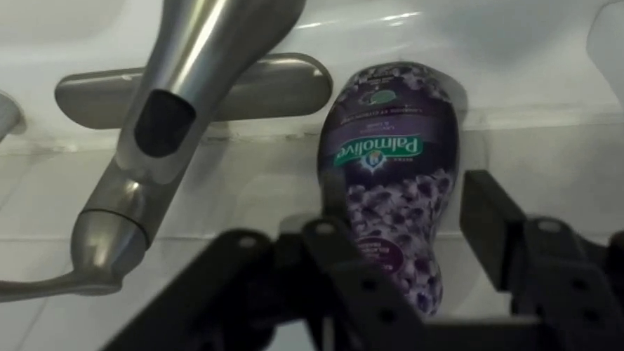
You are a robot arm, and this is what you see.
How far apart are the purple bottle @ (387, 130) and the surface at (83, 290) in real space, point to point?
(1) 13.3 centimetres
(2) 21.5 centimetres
(2)
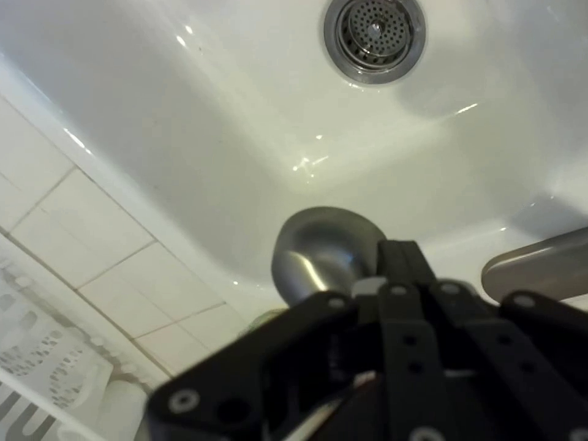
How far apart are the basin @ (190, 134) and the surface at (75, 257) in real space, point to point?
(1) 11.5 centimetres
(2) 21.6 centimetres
(2)
